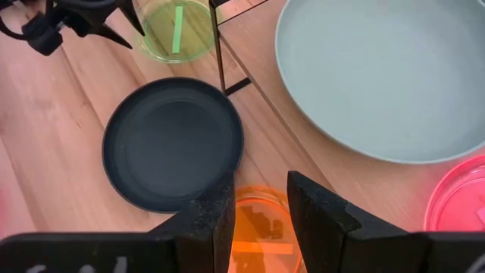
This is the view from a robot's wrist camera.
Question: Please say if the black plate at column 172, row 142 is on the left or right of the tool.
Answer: left

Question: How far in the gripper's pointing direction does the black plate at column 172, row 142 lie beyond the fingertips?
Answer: 240 mm

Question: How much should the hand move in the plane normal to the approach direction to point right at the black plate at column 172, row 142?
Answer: left 111 mm, then down 77 mm

